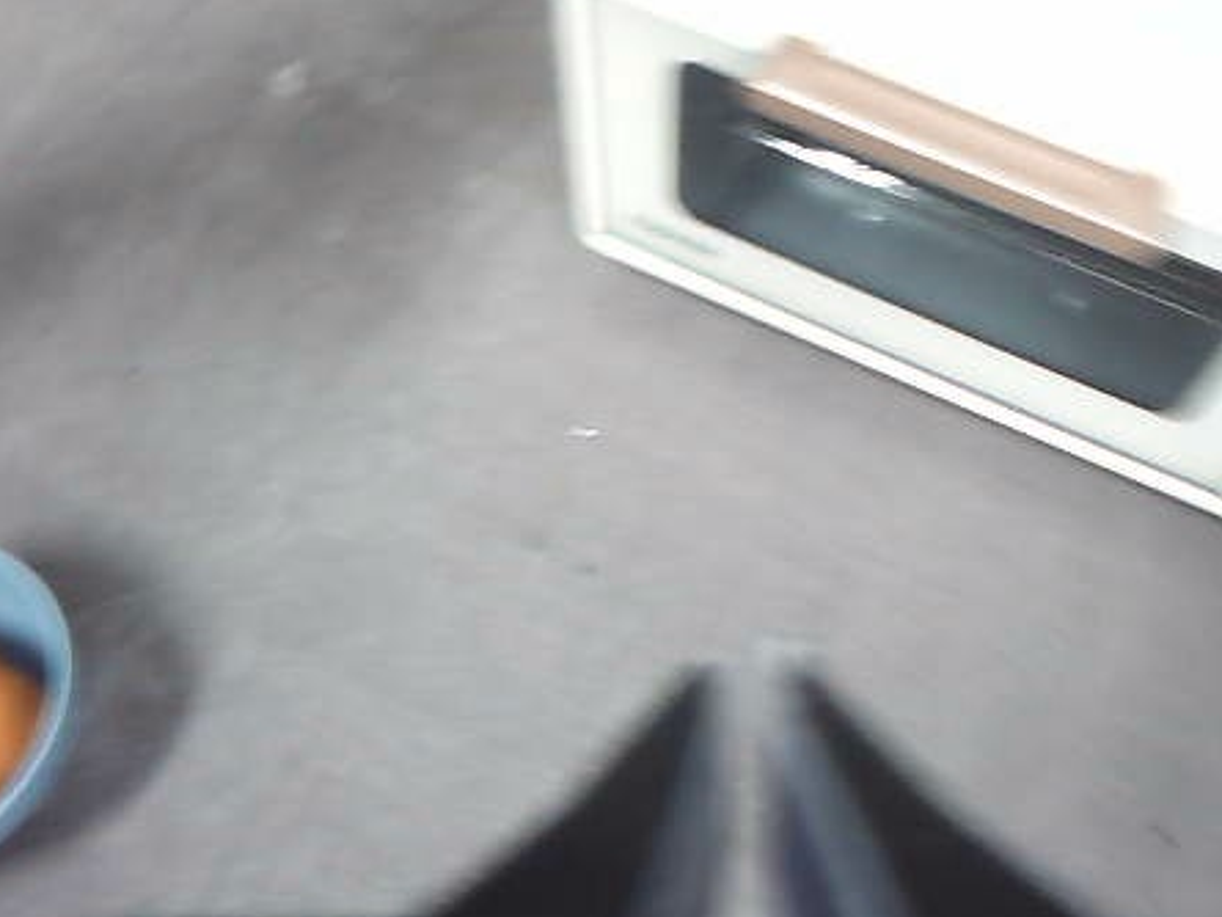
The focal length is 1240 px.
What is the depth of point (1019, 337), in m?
0.477
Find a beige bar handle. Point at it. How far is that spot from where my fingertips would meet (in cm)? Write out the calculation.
Where the fingertips would meet: at (761, 687), depth ≈ 13.4 cm
Beige bar handle: at (1105, 205), depth ≈ 37.2 cm
Forward = object depth - fingertip depth = 37.2 - 13.4 = 23.8 cm
Right of the fingertips ≈ 10.3 cm
Down from the fingertips ≈ -9.9 cm
Distance = √(forward² + right² + down²) = √(23.8² + 10.3² + (-9.9)²) = 27.8 cm
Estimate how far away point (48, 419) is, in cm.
51.0
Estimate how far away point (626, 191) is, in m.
0.506
